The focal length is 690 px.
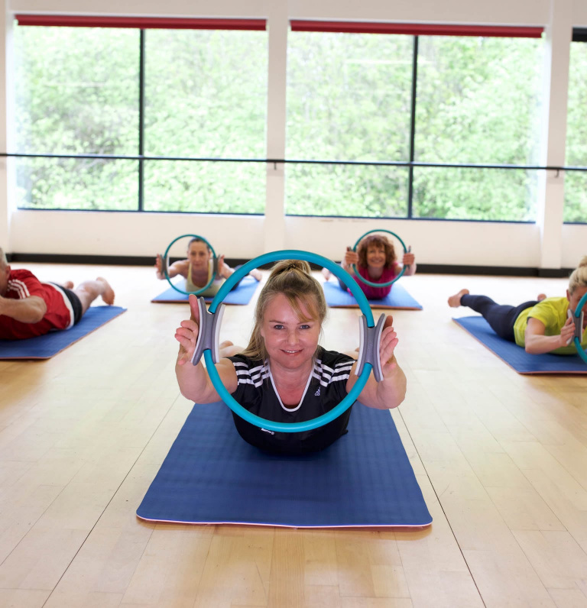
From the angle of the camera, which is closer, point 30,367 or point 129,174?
point 30,367

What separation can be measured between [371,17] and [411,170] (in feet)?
5.51

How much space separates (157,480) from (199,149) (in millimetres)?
6065

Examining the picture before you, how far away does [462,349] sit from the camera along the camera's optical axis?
3.90 meters

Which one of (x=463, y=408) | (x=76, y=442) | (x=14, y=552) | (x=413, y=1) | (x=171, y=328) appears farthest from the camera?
(x=413, y=1)

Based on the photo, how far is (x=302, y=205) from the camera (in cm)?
775

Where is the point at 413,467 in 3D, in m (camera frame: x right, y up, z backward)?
(0.39, -0.53, -2.22)

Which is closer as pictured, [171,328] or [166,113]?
[171,328]

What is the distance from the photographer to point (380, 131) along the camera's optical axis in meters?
7.62

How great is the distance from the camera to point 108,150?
773 centimetres

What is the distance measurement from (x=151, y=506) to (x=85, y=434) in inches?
27.0

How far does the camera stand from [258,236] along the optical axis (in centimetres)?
769

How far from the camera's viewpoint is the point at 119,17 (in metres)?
7.39

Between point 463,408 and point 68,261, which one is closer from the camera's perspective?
point 463,408

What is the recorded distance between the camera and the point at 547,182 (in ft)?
24.3

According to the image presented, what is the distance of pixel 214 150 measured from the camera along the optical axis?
7.64 metres

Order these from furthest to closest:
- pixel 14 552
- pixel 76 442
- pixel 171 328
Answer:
1. pixel 171 328
2. pixel 76 442
3. pixel 14 552

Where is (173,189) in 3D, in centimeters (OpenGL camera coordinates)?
(-136, 130, -776)

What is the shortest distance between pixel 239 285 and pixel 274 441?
163 inches

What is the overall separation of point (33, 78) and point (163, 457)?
21.8ft

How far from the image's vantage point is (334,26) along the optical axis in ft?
24.2

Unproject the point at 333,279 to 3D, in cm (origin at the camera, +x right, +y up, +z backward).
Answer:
(40, 24, -676)

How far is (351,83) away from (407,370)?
4.94 m
